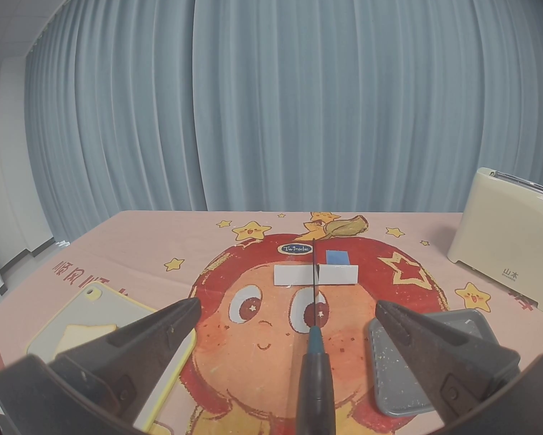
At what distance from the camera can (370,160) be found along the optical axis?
2.691ft

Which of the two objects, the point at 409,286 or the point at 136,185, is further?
the point at 136,185

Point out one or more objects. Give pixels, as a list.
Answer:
- knife (315, 379)
- grey flat plate (396, 374)

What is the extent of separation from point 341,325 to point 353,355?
0.038m

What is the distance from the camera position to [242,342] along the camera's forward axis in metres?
0.179

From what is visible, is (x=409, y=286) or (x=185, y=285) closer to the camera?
(x=409, y=286)

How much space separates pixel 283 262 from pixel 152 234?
1.089ft

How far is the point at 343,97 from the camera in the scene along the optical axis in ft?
2.366

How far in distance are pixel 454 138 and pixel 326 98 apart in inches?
29.45

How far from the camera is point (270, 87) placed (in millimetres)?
762

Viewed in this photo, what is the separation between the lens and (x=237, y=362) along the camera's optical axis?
0.158 meters

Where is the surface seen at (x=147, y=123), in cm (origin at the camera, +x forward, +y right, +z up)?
(93.4, -75.2, 54.7)

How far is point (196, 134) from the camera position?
864 millimetres

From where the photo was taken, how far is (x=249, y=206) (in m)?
1.041

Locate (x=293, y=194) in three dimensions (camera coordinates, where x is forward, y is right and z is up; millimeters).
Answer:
(977, 118, 120)

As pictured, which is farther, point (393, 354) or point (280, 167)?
point (280, 167)

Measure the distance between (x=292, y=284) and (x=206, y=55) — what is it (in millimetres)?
1073

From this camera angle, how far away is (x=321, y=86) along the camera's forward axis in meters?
0.707
